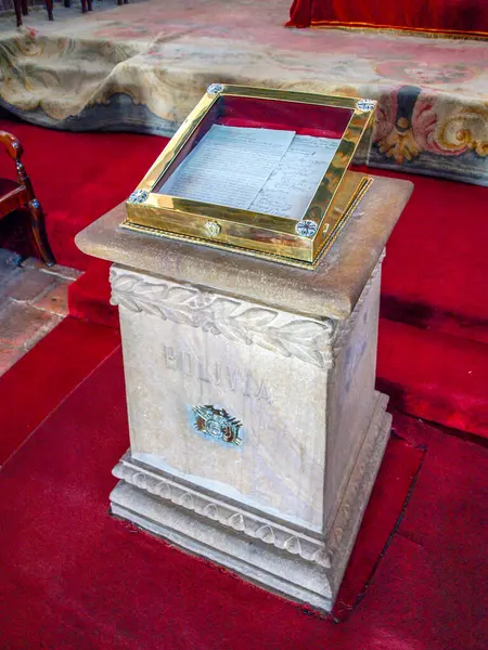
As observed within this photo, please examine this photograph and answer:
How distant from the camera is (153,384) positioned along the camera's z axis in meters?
1.38

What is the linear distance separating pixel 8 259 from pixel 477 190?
2.09m

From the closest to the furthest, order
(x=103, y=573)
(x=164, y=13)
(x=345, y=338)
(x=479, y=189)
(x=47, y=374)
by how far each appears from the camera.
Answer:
(x=345, y=338)
(x=103, y=573)
(x=47, y=374)
(x=479, y=189)
(x=164, y=13)

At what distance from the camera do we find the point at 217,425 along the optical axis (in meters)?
1.33

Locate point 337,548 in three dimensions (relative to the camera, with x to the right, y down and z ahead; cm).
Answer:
(22, 52, 136)

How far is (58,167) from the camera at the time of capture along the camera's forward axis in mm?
2918

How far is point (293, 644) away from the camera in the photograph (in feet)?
4.15

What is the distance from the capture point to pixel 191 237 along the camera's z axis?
3.75ft

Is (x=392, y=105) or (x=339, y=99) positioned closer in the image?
(x=339, y=99)

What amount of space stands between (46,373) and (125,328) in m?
0.82

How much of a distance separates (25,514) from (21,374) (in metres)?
0.61

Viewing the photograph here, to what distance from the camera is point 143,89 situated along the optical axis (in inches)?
120

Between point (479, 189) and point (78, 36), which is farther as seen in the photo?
point (78, 36)

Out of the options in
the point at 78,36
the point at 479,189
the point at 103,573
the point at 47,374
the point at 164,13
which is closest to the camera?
the point at 103,573

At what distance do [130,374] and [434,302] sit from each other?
3.30 ft

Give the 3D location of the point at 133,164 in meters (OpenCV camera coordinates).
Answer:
(-0.53, -0.77, 2.83)

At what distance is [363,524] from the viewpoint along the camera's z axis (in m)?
1.50

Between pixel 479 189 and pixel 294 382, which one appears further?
pixel 479 189

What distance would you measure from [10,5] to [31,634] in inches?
172

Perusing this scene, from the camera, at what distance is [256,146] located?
1.26 metres

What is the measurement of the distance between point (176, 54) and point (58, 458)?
2.36 meters

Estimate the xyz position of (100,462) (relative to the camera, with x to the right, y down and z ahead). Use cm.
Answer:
(-41, 39, 168)

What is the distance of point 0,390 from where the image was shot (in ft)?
6.40
